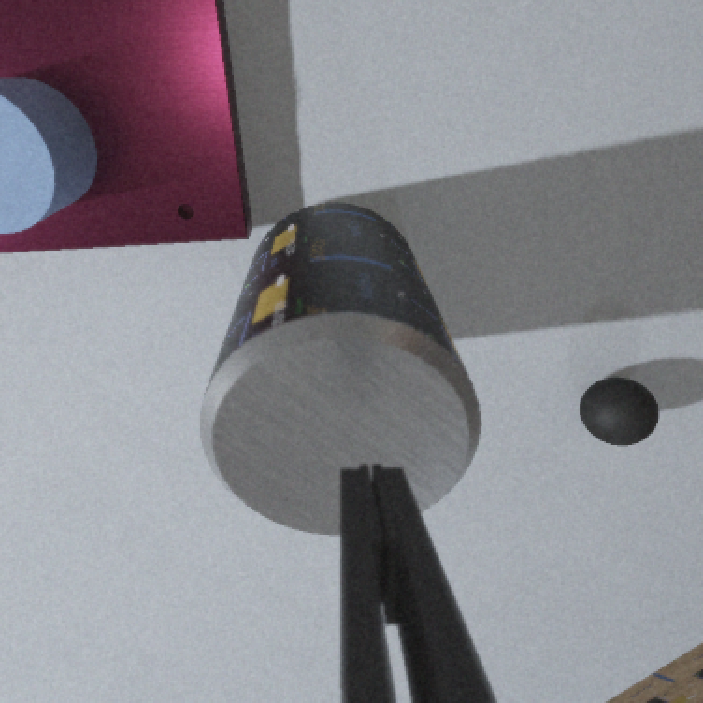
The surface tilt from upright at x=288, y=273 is 0°.
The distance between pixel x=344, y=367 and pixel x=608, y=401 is 7 inches.
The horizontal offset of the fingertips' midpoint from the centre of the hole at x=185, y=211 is 3 inches.
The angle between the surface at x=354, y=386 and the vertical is 90°.
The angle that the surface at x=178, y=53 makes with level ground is 0°.
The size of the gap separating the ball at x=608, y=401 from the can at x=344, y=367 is 4 inches.
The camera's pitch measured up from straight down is 31°.
